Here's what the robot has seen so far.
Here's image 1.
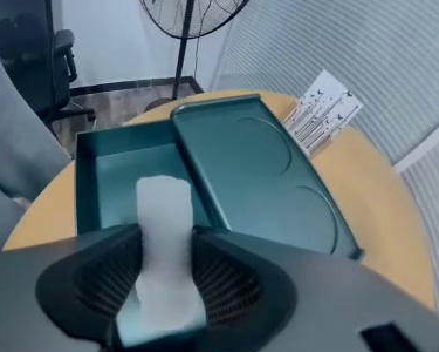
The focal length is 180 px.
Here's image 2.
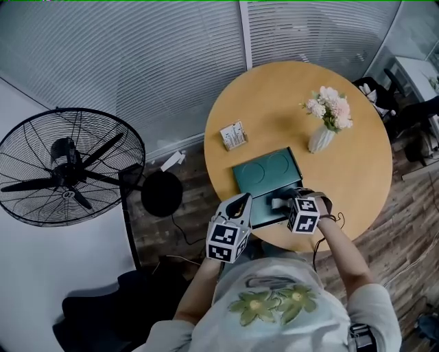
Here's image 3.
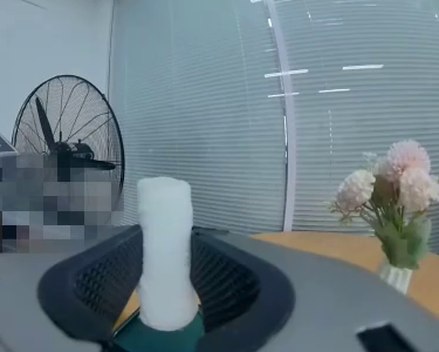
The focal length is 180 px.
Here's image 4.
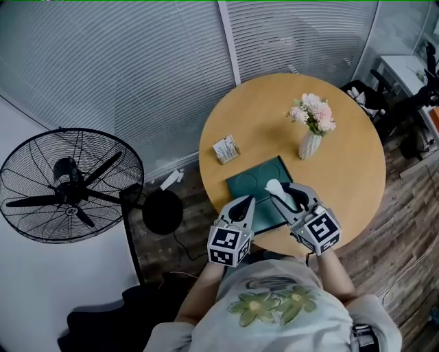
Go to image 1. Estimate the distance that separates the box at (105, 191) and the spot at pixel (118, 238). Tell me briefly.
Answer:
About 0.13 m, straight-line.
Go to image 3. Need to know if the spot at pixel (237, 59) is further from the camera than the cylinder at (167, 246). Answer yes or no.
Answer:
Yes.
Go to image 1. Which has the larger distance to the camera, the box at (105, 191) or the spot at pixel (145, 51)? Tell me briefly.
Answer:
The spot at pixel (145, 51), by depth.
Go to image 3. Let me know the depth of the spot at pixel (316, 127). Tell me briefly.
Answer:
Somewhere near 0.68 m.
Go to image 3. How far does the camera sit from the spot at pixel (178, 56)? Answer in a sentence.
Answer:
The depth is 0.78 m.
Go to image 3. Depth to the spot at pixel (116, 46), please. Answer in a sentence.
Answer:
It's roughly 0.88 m from the lens.
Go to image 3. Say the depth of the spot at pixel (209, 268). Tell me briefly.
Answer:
Around 0.10 m.
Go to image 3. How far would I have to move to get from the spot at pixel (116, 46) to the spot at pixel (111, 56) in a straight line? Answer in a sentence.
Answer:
It comes to 0.09 m.
